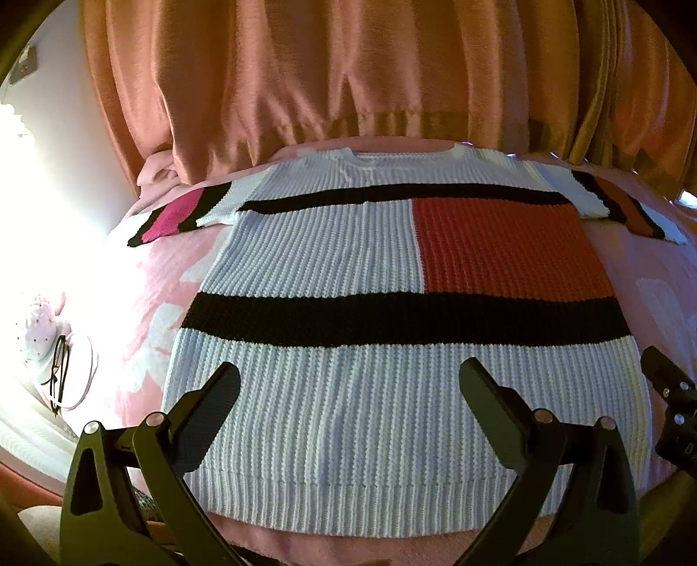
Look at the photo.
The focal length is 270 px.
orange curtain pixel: (349,65)
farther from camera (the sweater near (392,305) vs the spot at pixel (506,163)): spot at pixel (506,163)
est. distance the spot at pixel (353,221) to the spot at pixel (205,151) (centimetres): 40.8
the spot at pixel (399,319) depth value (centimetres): 21.2
